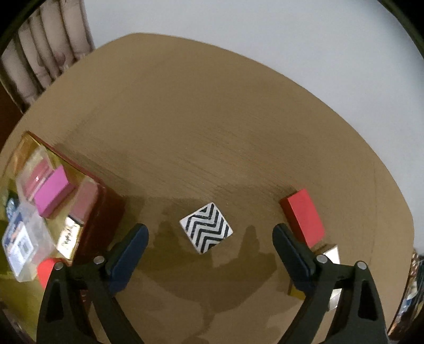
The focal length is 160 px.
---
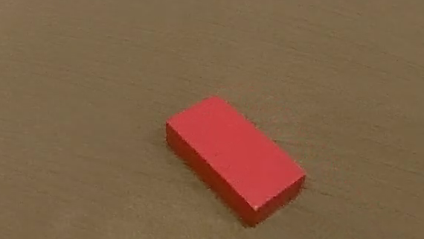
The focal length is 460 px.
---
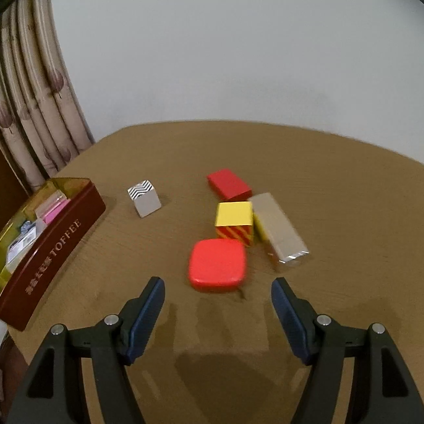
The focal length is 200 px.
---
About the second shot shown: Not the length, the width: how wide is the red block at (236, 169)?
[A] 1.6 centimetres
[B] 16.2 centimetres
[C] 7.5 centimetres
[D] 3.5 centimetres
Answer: D
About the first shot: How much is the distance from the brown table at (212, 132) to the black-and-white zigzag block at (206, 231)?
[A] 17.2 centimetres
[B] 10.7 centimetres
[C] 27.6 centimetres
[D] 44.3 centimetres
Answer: B
